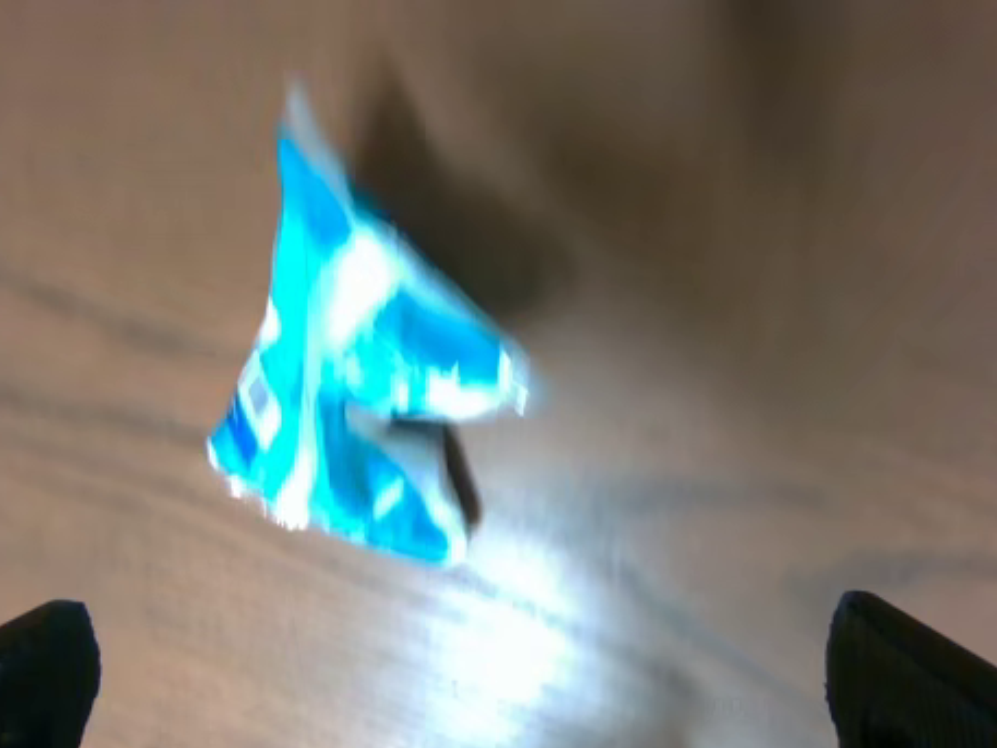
The crumpled blue packet at 361,404: nearer than 10 cm to the end effector's fingertips? Answer yes or no.
No.

